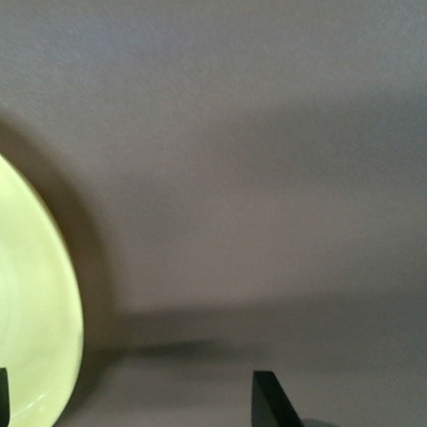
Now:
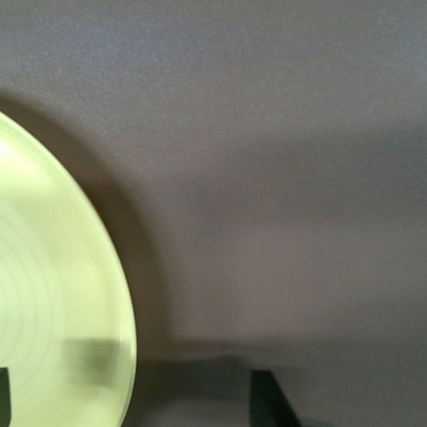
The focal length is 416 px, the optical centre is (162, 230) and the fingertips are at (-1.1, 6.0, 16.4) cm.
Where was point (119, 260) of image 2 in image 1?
[68, 248]
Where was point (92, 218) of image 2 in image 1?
[37, 206]
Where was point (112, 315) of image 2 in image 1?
[62, 294]
